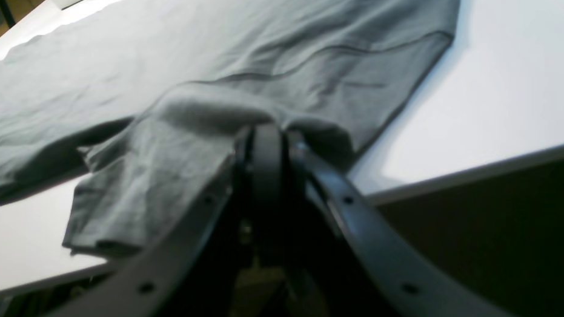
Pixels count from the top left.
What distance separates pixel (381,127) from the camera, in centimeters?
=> About 16.4 centimeters.
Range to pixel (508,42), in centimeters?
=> About 18.0 centimeters.
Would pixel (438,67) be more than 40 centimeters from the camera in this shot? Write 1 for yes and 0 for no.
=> 0
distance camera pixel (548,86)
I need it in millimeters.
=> About 150 millimeters.
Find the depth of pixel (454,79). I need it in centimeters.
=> About 17.4 centimeters.
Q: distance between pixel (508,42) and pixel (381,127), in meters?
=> About 0.087 meters.
